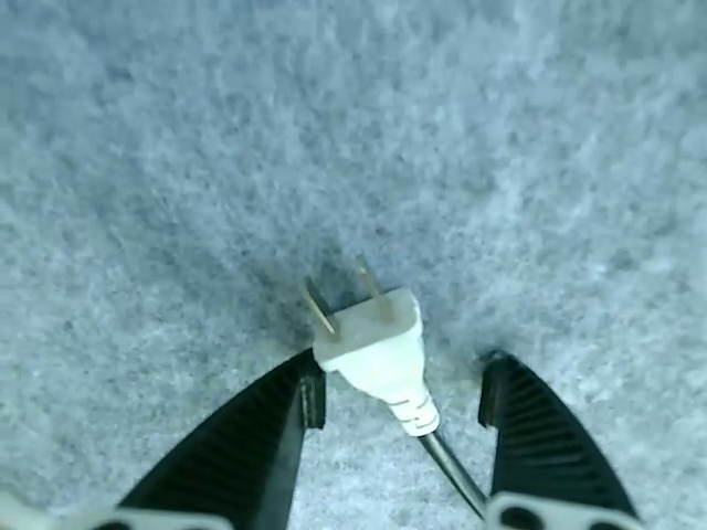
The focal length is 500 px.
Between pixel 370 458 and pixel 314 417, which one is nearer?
pixel 314 417

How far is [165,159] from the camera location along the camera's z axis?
0.100 m

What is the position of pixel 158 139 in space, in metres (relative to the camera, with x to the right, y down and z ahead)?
(-0.041, -0.025, 0.098)

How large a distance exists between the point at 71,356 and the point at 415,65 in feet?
0.359

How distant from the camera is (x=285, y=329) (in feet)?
0.385

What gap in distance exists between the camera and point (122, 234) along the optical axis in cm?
10.9

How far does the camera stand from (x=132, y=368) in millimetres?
127

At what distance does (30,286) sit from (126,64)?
0.200 ft

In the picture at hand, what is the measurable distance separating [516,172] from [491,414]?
52 mm

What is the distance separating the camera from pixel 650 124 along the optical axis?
88 mm

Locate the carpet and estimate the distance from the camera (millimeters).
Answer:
(166, 131), 97 millimeters

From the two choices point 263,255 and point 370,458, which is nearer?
point 263,255

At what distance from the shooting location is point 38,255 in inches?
4.50

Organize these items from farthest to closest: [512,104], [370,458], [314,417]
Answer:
[370,458], [314,417], [512,104]

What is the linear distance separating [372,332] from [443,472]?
5.3cm

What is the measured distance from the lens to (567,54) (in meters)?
0.084

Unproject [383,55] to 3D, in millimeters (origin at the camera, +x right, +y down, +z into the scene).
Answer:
(3, -37, 87)

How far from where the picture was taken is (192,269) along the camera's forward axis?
112 millimetres
